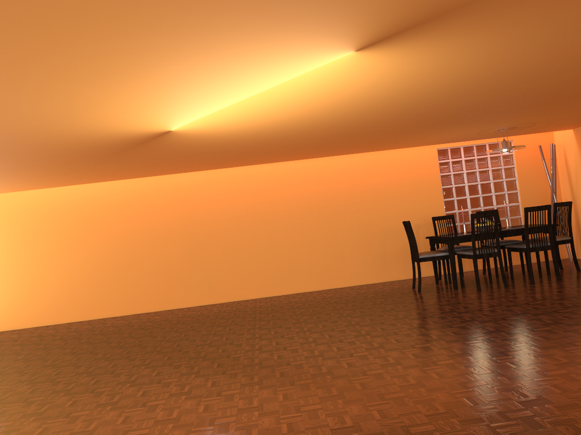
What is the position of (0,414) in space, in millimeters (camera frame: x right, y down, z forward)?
(-1701, 1161, 2955)

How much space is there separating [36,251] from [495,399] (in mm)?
5989

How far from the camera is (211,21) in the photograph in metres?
1.93

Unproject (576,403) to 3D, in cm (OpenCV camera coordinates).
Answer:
(122, 79, 215)

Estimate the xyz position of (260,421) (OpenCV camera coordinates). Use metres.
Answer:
(-0.14, 0.96, 2.37)

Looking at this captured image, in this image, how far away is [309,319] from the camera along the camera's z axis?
475 centimetres

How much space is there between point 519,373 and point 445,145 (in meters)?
4.74

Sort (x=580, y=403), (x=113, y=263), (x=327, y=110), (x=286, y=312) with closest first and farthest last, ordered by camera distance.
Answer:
(x=580, y=403)
(x=327, y=110)
(x=286, y=312)
(x=113, y=263)

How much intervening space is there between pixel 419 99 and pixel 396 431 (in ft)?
8.02

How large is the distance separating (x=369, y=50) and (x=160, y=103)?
1281 millimetres

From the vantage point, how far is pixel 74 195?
21.5ft

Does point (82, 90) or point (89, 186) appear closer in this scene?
point (82, 90)

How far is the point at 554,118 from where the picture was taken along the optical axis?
5.40 metres

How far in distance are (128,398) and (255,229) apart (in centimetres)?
386

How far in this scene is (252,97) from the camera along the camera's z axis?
309cm

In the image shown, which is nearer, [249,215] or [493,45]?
[493,45]

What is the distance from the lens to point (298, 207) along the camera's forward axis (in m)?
6.74

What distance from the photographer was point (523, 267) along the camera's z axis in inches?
235

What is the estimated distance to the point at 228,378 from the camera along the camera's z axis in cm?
315

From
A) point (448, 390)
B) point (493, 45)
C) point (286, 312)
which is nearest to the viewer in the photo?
point (448, 390)

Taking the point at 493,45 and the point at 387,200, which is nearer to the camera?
the point at 493,45

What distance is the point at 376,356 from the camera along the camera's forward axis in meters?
3.23

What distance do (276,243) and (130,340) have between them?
8.10 ft
